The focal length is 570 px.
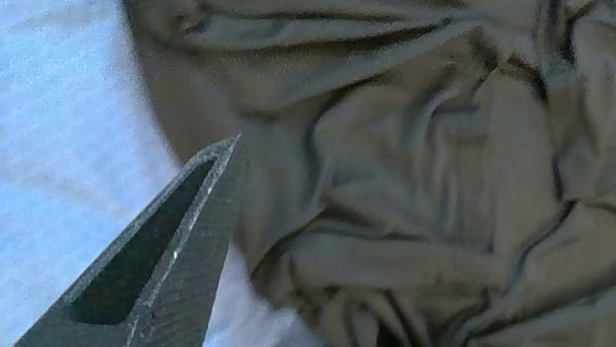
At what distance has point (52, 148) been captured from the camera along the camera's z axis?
0.834 ft

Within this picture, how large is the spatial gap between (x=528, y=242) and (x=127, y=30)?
25.5cm

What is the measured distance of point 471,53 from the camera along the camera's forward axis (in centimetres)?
33.2

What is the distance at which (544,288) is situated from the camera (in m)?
0.350

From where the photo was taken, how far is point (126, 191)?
26.7 cm

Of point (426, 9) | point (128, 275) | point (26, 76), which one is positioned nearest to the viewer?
point (128, 275)

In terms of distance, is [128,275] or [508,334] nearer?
[128,275]

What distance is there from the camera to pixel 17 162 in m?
0.250

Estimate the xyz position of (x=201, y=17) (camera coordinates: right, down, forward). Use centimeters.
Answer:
(-4.6, -7.0, 26.9)

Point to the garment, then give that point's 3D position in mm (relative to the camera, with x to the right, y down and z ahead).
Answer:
(443,119), at (80, -32, 329)

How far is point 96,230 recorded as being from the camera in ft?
0.861

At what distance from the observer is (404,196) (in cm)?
31.5

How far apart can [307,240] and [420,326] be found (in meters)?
0.088

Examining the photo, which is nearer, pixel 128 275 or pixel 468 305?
pixel 128 275

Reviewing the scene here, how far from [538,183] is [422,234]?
9.6cm

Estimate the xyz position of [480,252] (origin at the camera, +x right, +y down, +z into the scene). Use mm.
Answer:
(102, 47, 326)

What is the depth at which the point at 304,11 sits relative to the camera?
0.291m

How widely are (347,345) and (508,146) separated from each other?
15.9 centimetres
